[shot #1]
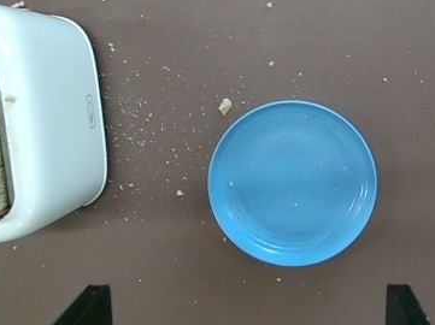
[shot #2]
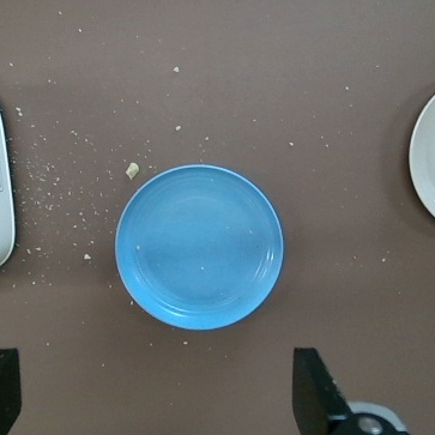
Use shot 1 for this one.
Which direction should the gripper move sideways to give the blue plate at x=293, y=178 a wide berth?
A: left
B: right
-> A
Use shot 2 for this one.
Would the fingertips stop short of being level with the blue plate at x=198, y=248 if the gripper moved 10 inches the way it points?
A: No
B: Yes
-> B
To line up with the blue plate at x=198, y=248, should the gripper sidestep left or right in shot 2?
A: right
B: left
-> A
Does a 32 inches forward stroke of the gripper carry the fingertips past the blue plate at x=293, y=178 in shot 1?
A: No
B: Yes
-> B
